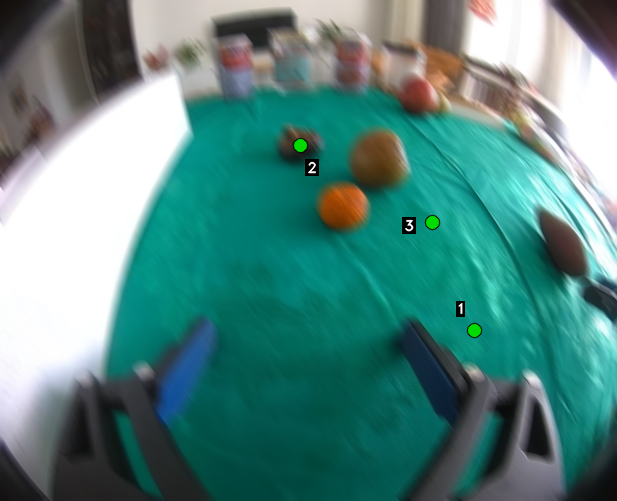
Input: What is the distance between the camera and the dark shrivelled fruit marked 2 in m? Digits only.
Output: 0.189
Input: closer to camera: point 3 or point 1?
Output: point 1
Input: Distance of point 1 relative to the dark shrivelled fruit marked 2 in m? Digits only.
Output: 0.190
